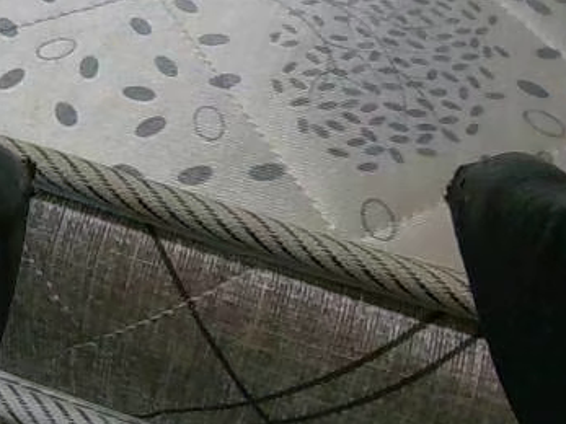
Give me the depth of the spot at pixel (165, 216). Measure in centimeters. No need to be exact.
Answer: 15 centimeters
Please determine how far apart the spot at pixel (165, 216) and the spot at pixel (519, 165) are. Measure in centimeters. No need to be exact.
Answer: 8 centimeters
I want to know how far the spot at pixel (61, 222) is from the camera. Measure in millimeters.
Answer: 155 millimeters
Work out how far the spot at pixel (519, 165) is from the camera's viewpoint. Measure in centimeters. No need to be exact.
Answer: 10 centimeters
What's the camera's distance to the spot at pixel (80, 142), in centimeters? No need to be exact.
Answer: 16 centimeters
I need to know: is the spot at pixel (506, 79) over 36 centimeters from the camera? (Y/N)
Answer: N
